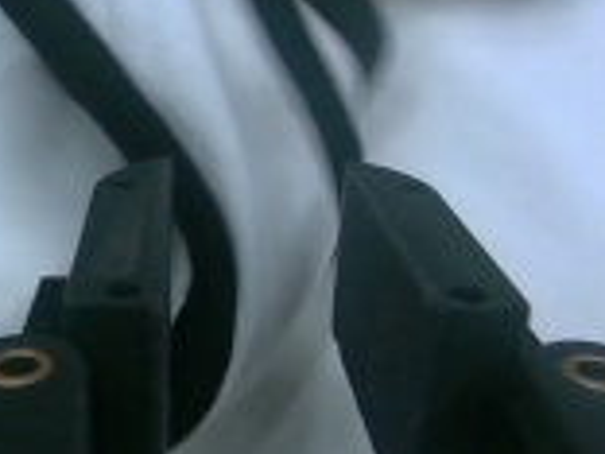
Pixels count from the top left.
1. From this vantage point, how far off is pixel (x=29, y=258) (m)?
0.131 m
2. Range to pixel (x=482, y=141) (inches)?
5.6 in
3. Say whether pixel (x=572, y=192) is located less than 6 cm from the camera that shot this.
no
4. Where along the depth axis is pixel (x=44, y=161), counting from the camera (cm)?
14.1 cm
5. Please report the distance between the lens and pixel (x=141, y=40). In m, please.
0.106 m
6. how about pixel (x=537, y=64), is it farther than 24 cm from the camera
no
